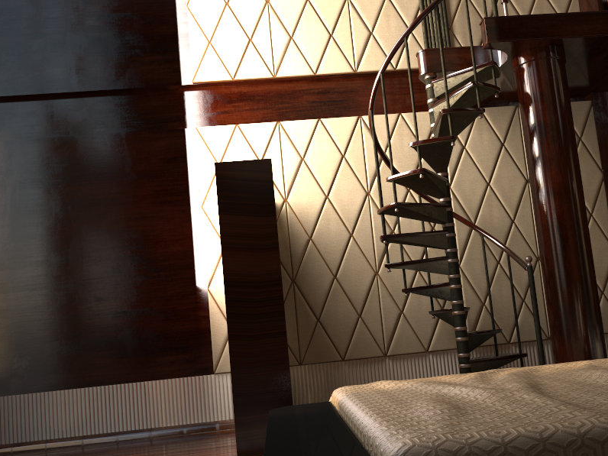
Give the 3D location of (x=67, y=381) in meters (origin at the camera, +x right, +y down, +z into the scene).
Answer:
(-1.61, 1.05, 4.68)

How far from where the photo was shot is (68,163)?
194 inches

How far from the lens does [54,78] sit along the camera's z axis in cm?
501

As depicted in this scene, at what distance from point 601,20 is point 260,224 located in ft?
8.01

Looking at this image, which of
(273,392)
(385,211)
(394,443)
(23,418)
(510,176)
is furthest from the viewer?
(510,176)

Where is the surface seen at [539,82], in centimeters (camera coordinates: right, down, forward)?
(145, -90, 413)

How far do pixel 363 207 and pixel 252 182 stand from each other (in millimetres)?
1441

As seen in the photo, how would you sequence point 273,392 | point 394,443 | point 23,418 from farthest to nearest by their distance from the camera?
point 23,418 → point 273,392 → point 394,443

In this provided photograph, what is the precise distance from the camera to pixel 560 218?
13.1ft

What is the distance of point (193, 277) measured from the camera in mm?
4820

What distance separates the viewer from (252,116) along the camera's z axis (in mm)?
5087

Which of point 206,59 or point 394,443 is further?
point 206,59

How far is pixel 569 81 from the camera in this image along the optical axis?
4816 mm

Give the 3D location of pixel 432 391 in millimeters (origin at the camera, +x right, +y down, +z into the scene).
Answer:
(400, 508, 2076)

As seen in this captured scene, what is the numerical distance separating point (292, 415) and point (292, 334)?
8.10 feet

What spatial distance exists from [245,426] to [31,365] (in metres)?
1.97

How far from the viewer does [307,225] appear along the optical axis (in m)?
4.87

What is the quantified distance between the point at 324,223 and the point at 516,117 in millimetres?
1678

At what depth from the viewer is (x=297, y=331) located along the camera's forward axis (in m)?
4.77

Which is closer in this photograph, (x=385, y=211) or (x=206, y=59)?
(x=385, y=211)

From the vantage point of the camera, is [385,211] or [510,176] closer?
[385,211]

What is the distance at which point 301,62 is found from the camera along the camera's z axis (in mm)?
5060

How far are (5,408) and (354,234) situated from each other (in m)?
2.65
